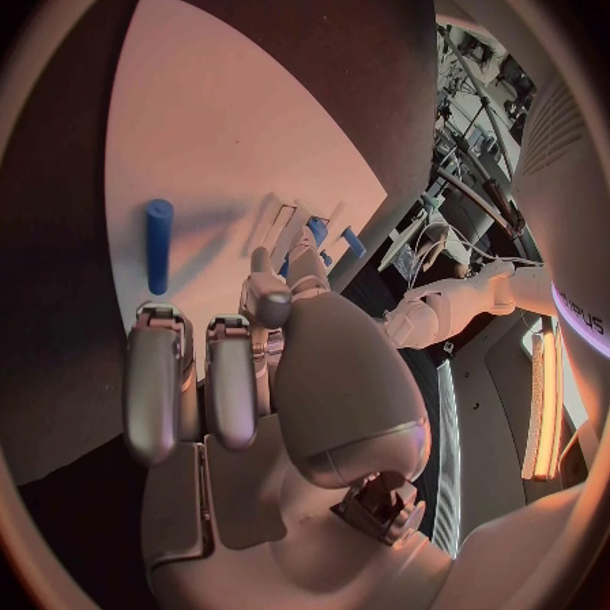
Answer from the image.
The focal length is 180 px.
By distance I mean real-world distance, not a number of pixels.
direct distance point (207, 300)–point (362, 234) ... 35 centimetres
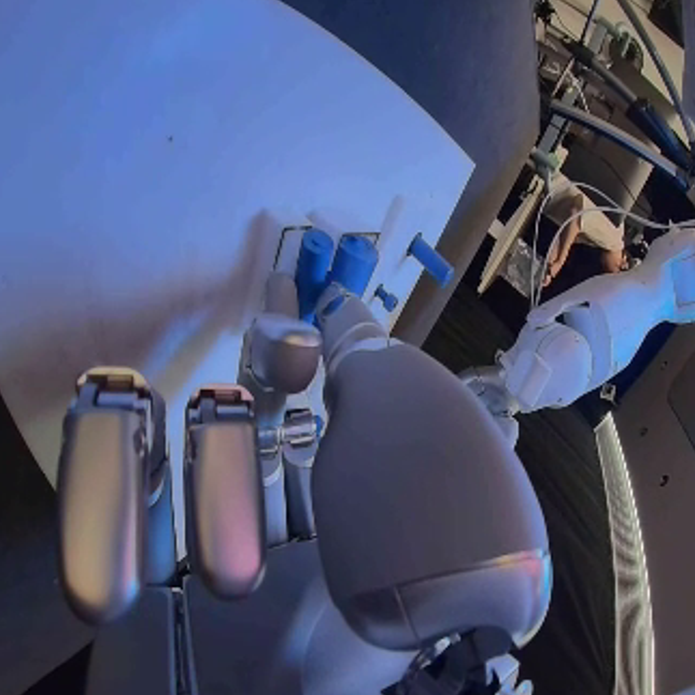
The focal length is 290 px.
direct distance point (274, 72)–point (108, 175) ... 6 centimetres
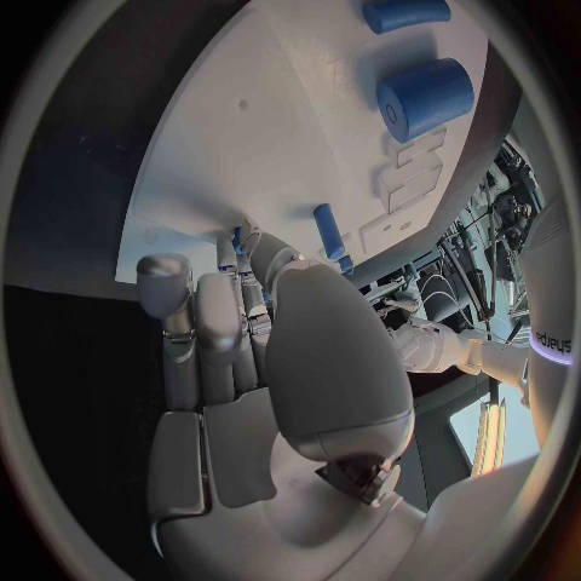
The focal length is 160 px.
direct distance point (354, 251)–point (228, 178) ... 23 centimetres
